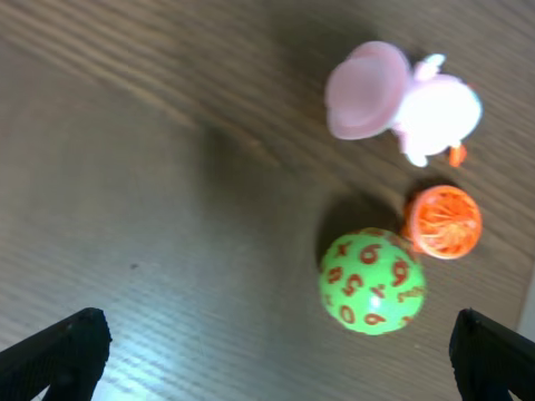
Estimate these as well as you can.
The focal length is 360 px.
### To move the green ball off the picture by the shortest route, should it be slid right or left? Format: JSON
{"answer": "right"}

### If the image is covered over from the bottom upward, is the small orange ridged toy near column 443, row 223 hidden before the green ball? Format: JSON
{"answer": "no"}

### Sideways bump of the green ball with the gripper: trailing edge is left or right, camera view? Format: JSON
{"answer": "left"}

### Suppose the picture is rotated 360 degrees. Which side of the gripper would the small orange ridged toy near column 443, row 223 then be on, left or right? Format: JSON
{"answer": "right"}

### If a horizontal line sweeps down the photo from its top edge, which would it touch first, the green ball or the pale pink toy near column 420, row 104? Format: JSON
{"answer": "the pale pink toy"}

